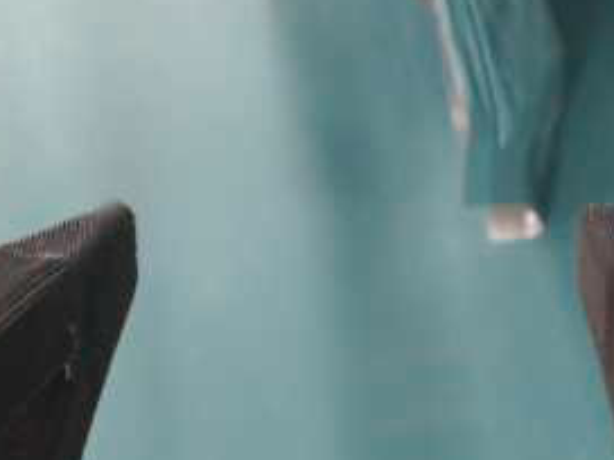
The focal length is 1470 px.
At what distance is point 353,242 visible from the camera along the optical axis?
1.283 ft

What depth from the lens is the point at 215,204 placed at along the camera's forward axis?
398 millimetres

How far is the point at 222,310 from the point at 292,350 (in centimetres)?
2.2

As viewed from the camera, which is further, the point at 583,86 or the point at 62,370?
the point at 583,86

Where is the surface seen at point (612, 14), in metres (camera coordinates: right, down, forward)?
(0.083, -0.058, 0.393)

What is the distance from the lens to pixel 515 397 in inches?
14.84

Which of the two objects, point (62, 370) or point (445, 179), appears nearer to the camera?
point (62, 370)

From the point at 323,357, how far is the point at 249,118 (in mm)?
69

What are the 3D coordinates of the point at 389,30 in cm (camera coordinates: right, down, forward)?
(2.3, -5.5, 40.1)

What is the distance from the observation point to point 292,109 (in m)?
0.401

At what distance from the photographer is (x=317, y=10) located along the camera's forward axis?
15.94 inches

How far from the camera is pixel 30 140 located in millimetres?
409

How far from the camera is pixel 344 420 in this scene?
382mm

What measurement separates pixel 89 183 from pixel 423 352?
0.103m

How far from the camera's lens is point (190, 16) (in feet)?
1.344

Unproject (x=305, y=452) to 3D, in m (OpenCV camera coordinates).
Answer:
(0.000, 0.058, 0.382)

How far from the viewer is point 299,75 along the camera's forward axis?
0.402 m

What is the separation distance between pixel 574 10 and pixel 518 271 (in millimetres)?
74

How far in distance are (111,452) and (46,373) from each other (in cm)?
26.5

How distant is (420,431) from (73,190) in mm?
115
